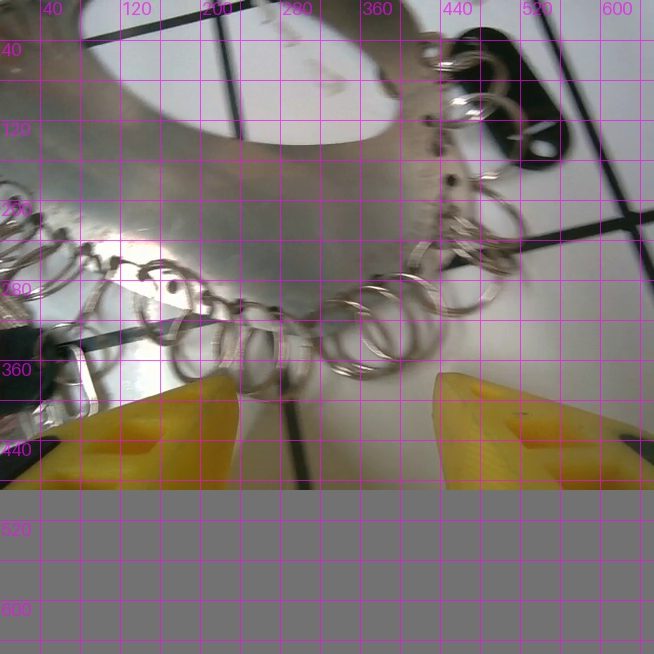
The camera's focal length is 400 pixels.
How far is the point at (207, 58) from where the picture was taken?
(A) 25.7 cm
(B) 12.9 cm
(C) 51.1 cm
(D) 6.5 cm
B
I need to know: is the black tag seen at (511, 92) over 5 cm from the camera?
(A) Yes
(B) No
A
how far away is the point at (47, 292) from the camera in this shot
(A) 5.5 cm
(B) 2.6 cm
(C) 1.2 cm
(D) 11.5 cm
D
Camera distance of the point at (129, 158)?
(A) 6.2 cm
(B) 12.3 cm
B
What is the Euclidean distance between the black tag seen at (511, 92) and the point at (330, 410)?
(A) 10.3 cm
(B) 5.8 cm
A
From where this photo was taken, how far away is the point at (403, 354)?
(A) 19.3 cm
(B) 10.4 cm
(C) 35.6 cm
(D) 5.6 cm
B
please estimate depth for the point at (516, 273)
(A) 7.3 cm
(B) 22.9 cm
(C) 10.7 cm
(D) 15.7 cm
C
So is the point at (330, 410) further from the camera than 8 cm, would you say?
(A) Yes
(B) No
A
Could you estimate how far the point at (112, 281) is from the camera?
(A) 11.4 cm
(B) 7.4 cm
A
